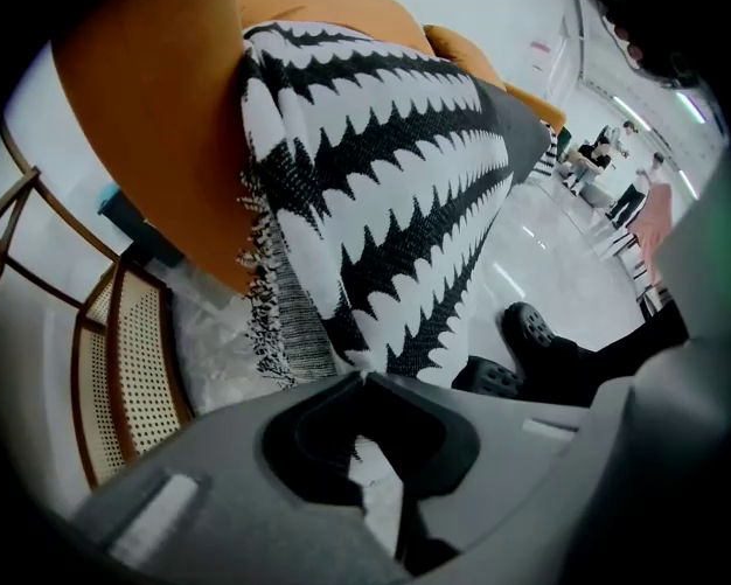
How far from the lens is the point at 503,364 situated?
33.5cm

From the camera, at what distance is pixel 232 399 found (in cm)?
27.7

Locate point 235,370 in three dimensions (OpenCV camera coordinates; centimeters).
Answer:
(-27.2, 16.5, 30.2)

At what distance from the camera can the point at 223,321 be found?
1.121ft

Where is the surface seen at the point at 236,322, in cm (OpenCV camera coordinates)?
(-29.2, 7.0, 34.4)

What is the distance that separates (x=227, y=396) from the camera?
0.277m

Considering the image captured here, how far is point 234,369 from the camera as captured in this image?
302 mm

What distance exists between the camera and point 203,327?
32.9 cm

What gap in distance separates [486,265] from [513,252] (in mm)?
164

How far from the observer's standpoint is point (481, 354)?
0.346 metres

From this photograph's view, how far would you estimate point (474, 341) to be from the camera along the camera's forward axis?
1.175 feet

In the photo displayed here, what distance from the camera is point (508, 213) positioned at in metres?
0.590

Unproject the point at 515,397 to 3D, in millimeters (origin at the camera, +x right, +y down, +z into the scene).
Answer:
(292, 206, 252)
